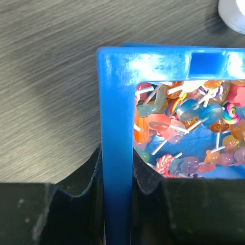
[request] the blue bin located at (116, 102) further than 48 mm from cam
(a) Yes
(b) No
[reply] a
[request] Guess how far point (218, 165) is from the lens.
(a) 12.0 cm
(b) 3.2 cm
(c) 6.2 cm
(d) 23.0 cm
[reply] d
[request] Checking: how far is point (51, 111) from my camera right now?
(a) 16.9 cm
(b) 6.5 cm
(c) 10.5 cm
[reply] a
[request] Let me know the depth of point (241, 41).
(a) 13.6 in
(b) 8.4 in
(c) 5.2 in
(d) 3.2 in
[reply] b
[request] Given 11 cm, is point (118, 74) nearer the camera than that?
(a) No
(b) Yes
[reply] b
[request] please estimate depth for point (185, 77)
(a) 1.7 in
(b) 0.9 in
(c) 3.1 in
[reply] c
